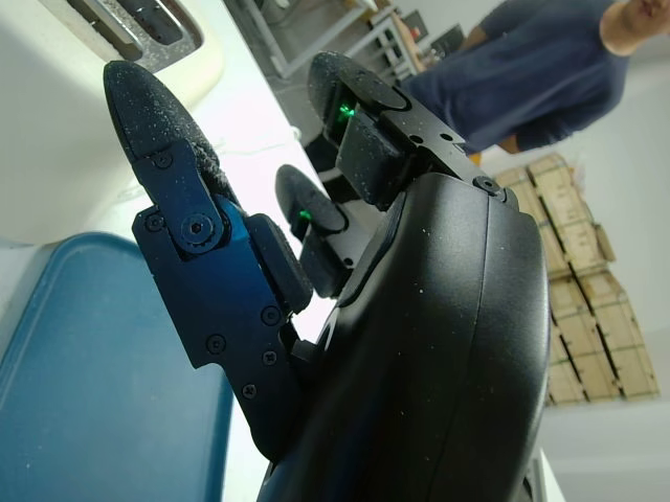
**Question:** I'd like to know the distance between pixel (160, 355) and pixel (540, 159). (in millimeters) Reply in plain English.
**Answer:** The Euclidean distance from pixel (160, 355) to pixel (540, 159) measures 3581 millimeters.

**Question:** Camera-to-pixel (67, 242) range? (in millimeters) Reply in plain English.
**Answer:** Relative to the camera, pixel (67, 242) sits at a depth of 222 millimeters.

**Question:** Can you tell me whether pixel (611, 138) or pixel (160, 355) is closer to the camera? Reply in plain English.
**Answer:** Of pixel (611, 138) and pixel (160, 355), the camera is closer to pixel (160, 355).

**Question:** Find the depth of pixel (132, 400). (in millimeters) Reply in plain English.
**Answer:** The camera depth at pixel (132, 400) is 226 millimeters.

